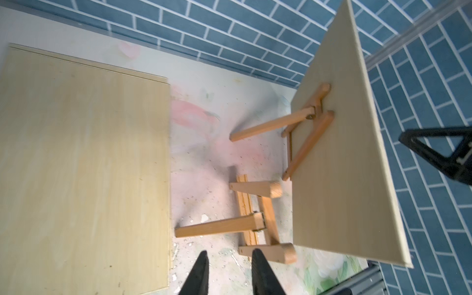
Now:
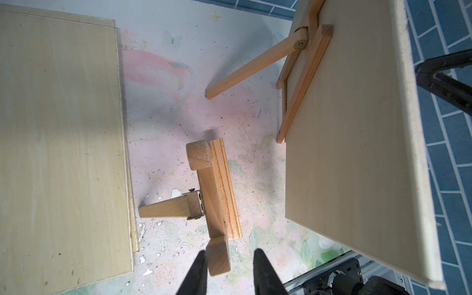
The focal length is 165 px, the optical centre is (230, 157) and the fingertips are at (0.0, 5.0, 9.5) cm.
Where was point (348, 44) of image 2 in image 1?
[345, 127]
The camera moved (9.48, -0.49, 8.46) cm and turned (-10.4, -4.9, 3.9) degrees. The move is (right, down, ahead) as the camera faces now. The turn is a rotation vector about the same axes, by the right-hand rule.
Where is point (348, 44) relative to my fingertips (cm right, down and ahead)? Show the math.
Same point in image 1: (345, 127)
Lens distortion: small, but non-square pixels can throw off triangulation
Estimated depth: about 16.4 cm
Right of the camera: about 11.7 cm
Down from the camera: about -10.6 cm
From the fingertips = (right, down, depth) - fingertips = (11.7, -10.6, 16.4) - (0.0, 5.0, 9.5) = (11.7, -15.6, 6.9) cm
If I closed now, would that point be between the fingertips? no
